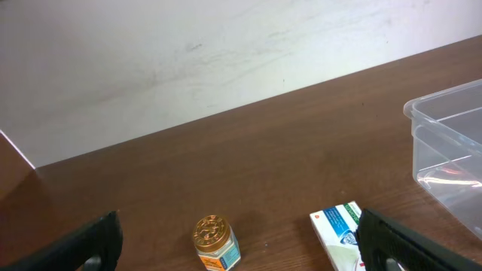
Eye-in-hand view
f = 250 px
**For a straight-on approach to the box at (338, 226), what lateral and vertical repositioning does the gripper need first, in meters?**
right by 0.10, then down by 0.11

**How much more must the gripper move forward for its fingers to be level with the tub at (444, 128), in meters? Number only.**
0.14

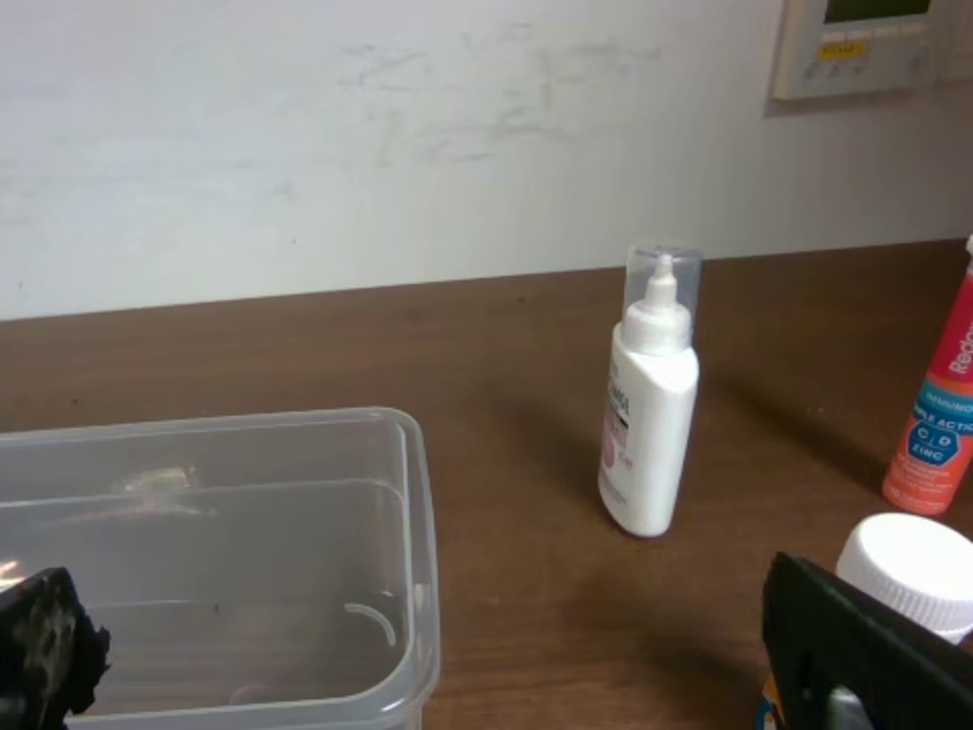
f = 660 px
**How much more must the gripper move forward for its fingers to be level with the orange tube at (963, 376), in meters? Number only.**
0.19

